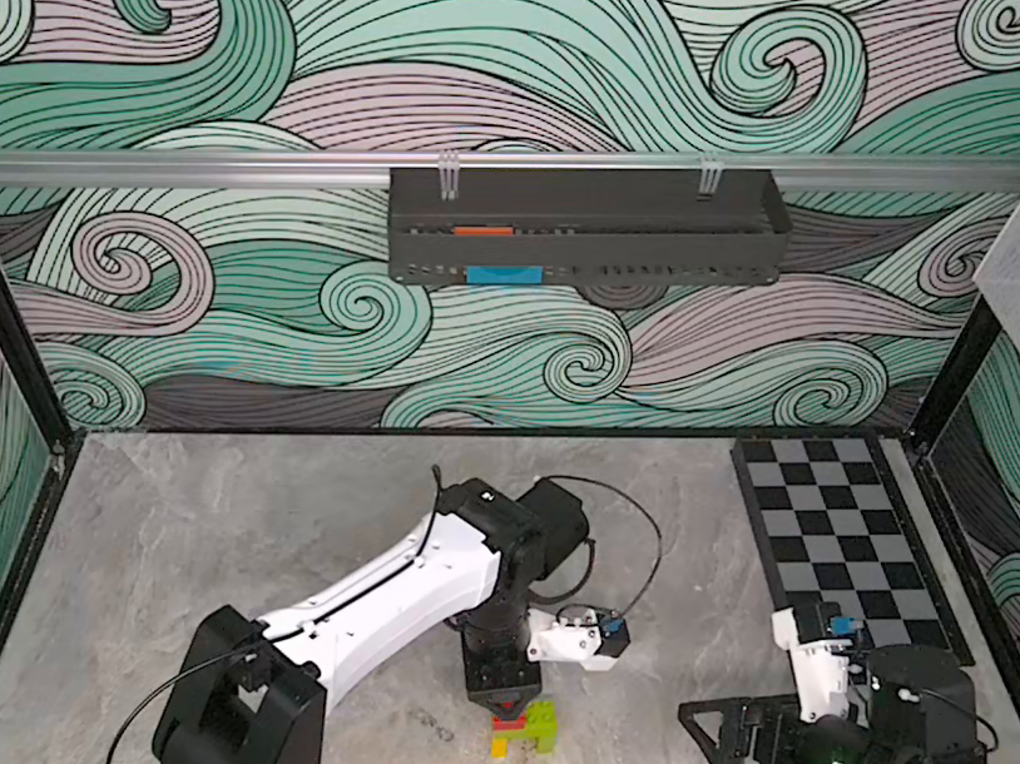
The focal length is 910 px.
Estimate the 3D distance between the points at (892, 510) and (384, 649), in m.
0.769
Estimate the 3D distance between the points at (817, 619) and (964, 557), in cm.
59.1
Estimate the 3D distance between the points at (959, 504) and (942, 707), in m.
0.728
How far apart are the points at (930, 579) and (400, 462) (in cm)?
65.2
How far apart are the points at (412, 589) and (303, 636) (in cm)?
8.8
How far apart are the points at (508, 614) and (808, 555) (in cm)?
48.0
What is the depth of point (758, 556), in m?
1.104
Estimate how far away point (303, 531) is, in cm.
115.0
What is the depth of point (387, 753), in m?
0.940
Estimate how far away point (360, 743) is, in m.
0.948
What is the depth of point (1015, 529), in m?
1.089
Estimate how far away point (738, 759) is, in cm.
71.8
